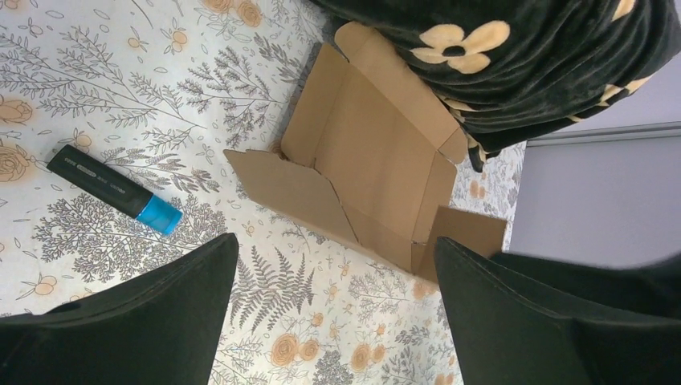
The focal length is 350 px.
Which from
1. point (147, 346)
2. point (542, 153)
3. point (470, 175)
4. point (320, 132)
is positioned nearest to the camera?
point (147, 346)

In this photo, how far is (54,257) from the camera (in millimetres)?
271

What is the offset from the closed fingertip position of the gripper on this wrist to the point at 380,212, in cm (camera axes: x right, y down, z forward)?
(6.1, 0.7, 38.5)

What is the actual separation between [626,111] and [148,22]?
3.130ft

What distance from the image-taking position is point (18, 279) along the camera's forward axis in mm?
257

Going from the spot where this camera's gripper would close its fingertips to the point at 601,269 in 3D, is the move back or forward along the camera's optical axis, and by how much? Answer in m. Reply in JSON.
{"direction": "forward", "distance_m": 0.053}

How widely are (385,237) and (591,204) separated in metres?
0.644

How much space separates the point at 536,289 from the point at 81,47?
356 mm

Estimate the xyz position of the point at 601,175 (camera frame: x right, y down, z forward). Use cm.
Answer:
(65.7, -5.4, 86.6)

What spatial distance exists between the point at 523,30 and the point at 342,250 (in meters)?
0.352

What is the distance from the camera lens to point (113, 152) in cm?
29.6

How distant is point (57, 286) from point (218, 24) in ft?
0.925

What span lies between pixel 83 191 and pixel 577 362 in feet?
1.116

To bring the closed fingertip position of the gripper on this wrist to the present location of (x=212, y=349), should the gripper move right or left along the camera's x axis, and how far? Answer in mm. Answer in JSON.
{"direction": "left", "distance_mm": 43}

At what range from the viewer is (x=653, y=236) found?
0.760 meters

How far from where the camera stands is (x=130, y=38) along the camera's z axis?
0.302 meters

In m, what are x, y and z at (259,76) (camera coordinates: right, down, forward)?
(-0.093, -0.136, 0.390)

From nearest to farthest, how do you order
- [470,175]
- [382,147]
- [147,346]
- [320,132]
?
[147,346] < [320,132] < [382,147] < [470,175]

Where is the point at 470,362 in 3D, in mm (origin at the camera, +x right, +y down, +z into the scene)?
(41, 53, 108)

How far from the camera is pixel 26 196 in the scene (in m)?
0.259

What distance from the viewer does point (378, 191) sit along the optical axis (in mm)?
530

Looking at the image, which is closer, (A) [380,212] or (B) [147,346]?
(B) [147,346]

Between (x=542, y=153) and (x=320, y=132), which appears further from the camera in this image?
(x=542, y=153)

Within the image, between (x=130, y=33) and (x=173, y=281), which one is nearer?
(x=173, y=281)

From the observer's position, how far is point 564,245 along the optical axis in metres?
0.871

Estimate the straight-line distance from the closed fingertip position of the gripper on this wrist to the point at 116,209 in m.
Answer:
0.237

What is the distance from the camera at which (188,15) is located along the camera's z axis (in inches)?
13.17
